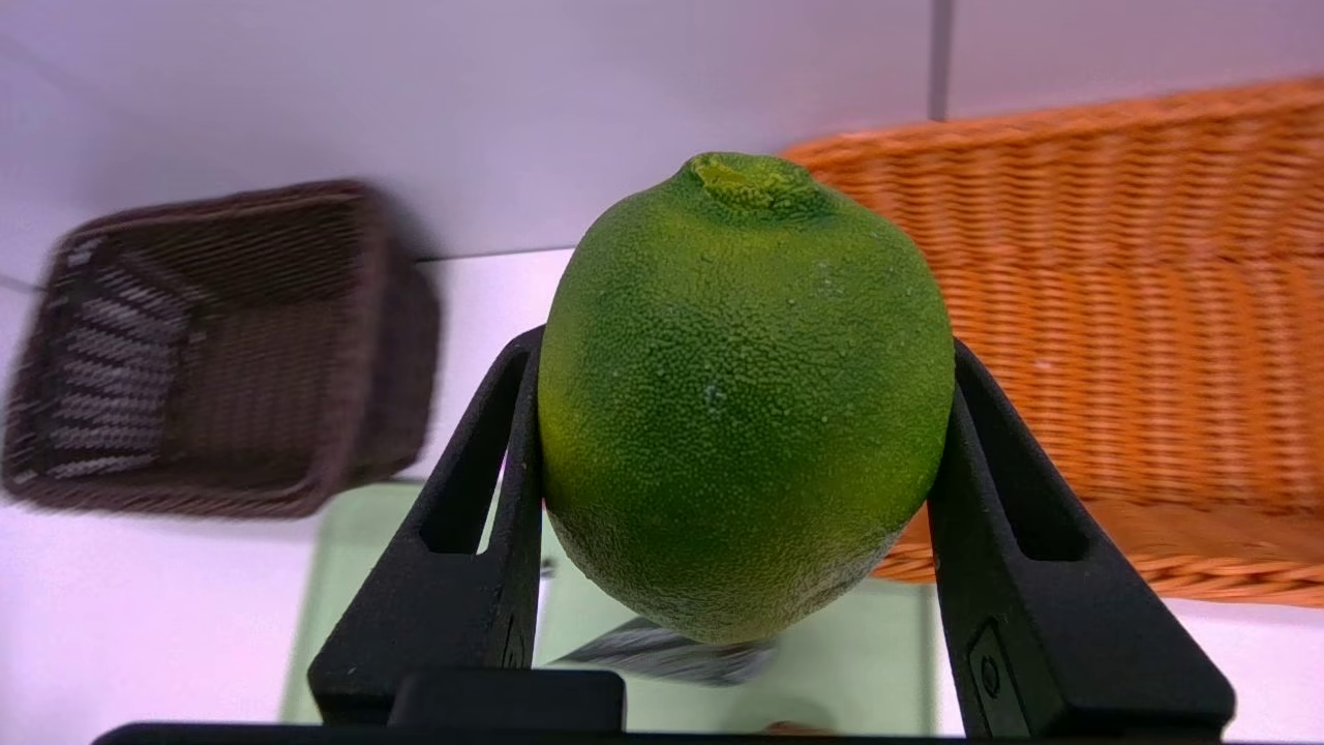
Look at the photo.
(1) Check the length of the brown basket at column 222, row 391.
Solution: My estimate is 289 mm.
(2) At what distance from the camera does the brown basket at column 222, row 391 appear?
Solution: It's 524 mm away.
